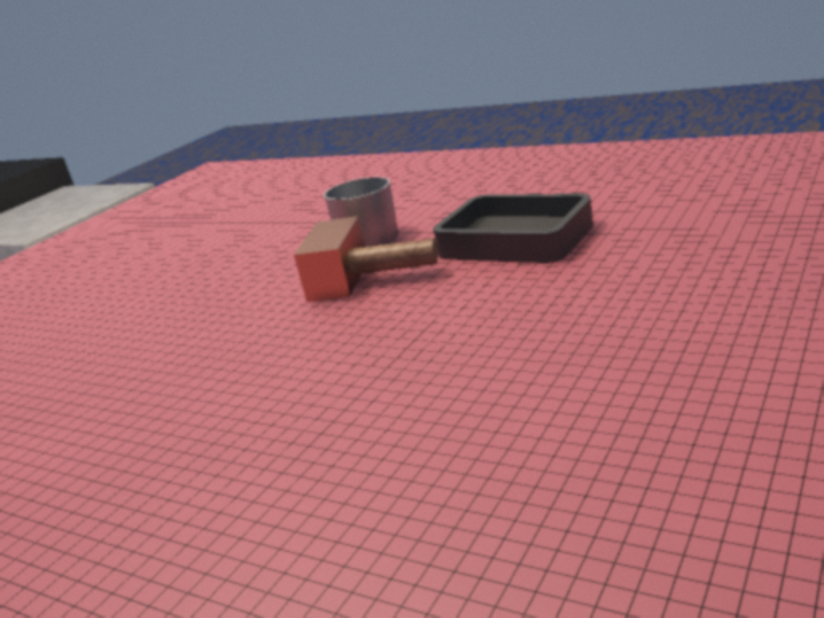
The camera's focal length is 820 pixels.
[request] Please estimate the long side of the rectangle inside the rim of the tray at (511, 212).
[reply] 0.094 m
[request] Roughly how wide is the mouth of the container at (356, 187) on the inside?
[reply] 0.054 m
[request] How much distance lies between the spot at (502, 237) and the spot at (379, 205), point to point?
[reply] 0.126 m
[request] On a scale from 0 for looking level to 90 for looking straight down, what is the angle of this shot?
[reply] 24 degrees
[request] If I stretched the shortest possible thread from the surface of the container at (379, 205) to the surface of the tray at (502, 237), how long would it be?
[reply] 0.056 m
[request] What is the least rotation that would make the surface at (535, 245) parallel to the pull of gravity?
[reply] 0 degrees
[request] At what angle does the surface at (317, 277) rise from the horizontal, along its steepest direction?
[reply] 90 degrees
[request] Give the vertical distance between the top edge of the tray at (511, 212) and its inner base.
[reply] 0.018 m
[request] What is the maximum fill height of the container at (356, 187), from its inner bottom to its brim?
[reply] 0.044 m
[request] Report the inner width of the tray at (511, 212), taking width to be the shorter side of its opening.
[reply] 0.071 m
